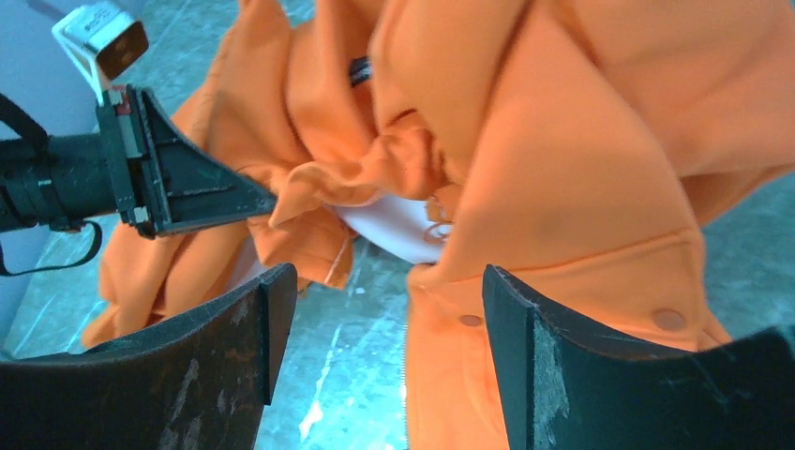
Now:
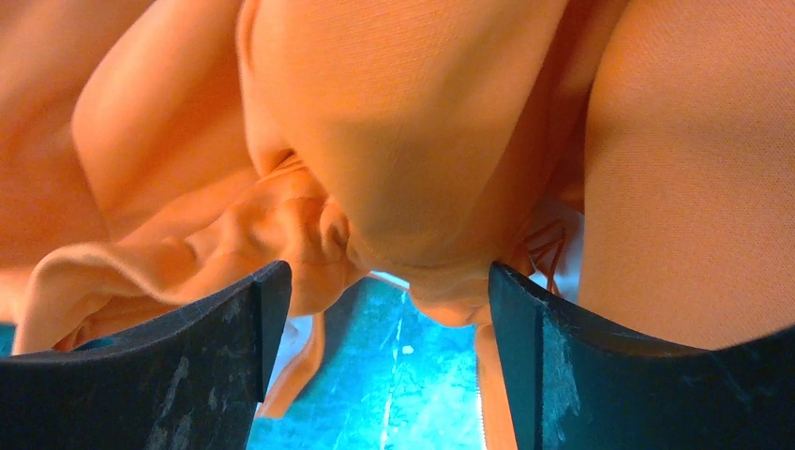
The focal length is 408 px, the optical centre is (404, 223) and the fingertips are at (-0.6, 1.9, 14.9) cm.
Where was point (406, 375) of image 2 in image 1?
[355, 309]
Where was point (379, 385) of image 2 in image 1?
[333, 316]
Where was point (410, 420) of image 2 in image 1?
[352, 343]
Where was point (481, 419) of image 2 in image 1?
[404, 345]
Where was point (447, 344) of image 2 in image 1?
[390, 288]
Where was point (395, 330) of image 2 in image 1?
[353, 275]
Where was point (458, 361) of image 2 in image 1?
[395, 301]
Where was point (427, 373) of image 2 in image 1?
[371, 309]
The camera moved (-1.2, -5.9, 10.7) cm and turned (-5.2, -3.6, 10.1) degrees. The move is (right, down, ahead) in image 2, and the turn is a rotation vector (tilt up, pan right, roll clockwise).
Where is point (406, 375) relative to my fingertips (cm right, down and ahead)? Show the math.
Match in image 1: (355, 309)
Lens distortion: small
Without the rotation = (355, 309) rotated by (5.2, 3.6, -10.1) degrees = (394, 276)
Disparity in y = 276 − 375 = -99 px
Pixels from centre = 276 − 223 = 53 px
Depth = (focal length × move down − pixels from centre × move ahead) / disparity = (408 × (-5.9) − 53 × 10.7) / (-99) = (-2407.2 − 567.1) / (-99) = -2974.3 / (-99) = 30.0 cm
Right of the camera = (x − centre x) × depth / focal length = (406 − 404) × 30.0 / 408 = 0.1 cm
Down from the camera = (y − centre y) × depth / focal length = (375 − 223) × 30.0 / 408 = 11.2 cm
From the fingertips = (right, down, depth) − fingertips = (0.1, 11.2, 30.0) − (-0.6, 1.9, 14.9) = (0.7, 9.3, 15.1) cm
Between the fingers? no
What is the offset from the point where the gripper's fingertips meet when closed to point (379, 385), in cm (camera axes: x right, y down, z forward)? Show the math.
Match in image 1: (333, 316)
Lens distortion: small
Without the rotation = (333, 316) rotated by (5.2, 3.6, -10.1) degrees = (374, 286)
Disparity in y = 286 − 385 = -99 px
Pixels from centre = 286 − 223 = 63 px
Depth = (focal length × move down − pixels from centre × move ahead) / disparity = (408 × (-5.9) − 63 × 10.7) / (-99) = (-2407.2 − 674.1) / (-99) = -3081.3 / (-99) = 31.1 cm
Right of the camera ≈ -2.0 cm
Down from the camera ≈ 12.5 cm
From the fingertips = (right, down, depth) − fingertips = (-2.0, 12.5, 31.1) − (-0.6, 1.9, 14.9) = (-1.4, 10.6, 16.2) cm
Between the fingers? no
